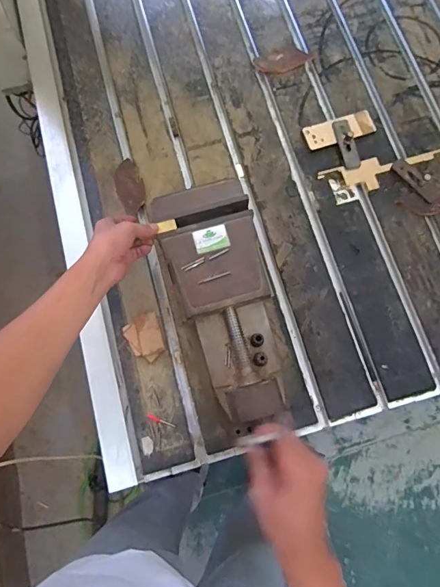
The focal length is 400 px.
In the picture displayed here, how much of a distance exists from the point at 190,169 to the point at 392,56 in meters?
0.478

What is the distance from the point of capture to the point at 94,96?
776mm

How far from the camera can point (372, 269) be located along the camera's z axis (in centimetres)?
68.3

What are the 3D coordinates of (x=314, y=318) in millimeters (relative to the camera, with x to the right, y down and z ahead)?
(160, 41, 667)

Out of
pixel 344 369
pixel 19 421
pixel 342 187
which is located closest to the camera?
pixel 19 421

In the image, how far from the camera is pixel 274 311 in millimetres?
670

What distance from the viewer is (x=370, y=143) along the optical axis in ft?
2.409

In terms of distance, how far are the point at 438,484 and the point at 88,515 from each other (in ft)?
3.701

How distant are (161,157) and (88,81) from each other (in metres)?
0.233

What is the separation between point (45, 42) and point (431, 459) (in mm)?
1575

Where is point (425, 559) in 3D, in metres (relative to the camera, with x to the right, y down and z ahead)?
(0.639, 0.825, 1.254)

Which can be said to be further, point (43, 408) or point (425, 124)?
point (43, 408)

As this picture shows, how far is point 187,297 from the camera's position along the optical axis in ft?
1.889

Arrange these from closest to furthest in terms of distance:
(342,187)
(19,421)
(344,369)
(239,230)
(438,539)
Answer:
1. (19,421)
2. (239,230)
3. (344,369)
4. (342,187)
5. (438,539)

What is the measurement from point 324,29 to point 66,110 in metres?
0.551

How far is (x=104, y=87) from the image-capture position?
782 millimetres

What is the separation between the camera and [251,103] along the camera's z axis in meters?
0.764

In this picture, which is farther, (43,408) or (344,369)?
(43,408)

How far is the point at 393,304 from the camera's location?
2.206 ft

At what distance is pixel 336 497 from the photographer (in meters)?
1.293

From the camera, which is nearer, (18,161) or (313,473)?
(313,473)

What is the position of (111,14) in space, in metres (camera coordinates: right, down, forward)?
(-0.231, -0.596, 0.827)

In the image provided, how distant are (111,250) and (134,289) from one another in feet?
0.591
